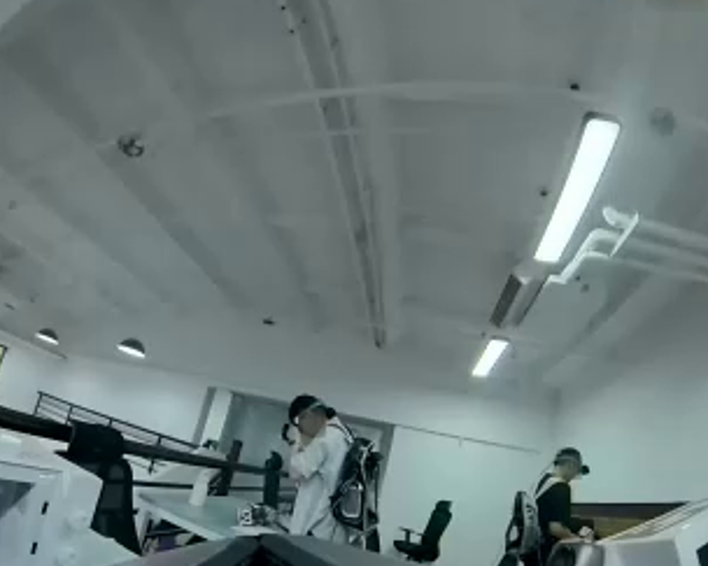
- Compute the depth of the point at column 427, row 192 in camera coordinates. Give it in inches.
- I'd say 127.5 inches.
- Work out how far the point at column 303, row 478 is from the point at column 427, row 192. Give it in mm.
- Around 2593 millimeters, point to point.
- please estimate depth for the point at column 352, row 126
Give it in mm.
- That's 2656 millimeters.
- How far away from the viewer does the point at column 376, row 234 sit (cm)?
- About 364.9 centimeters from the camera.
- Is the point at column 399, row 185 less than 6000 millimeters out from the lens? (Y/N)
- Y
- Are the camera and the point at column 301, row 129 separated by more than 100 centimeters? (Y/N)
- Y
